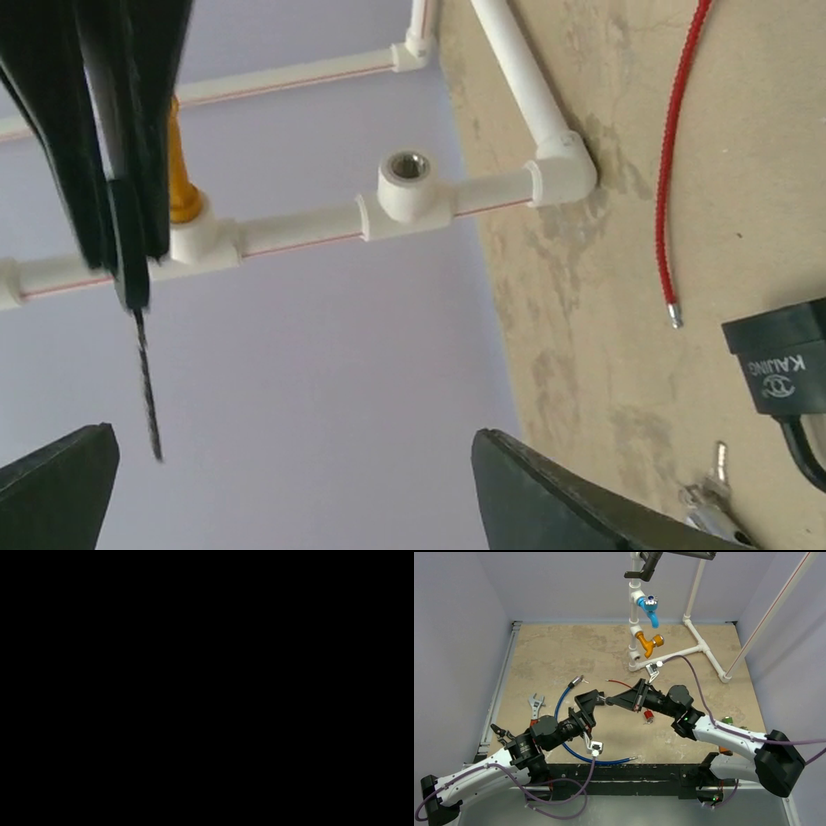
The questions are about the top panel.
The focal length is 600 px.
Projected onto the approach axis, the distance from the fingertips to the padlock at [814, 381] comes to 7.2 cm.
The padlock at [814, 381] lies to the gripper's right.
